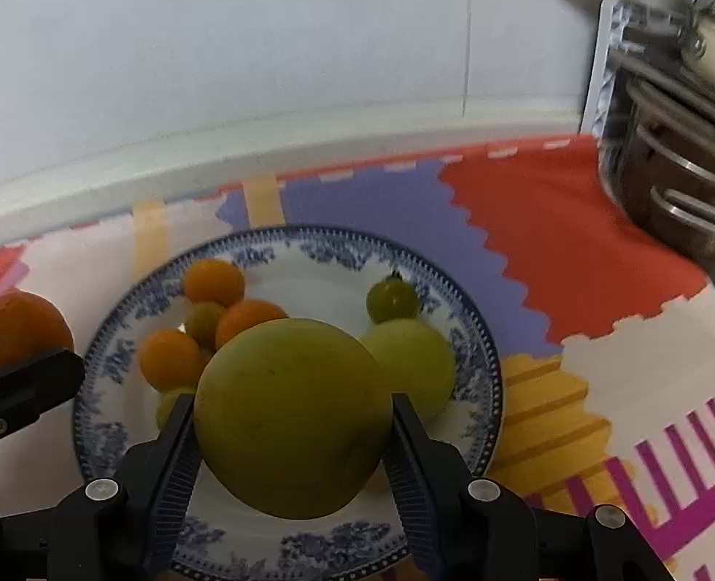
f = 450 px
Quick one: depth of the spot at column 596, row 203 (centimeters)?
33.7
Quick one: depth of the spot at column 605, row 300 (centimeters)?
26.4
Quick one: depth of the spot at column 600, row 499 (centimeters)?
17.4
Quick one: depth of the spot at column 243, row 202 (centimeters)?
32.1
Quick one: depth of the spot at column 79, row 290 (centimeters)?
26.8
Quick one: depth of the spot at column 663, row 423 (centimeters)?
19.9
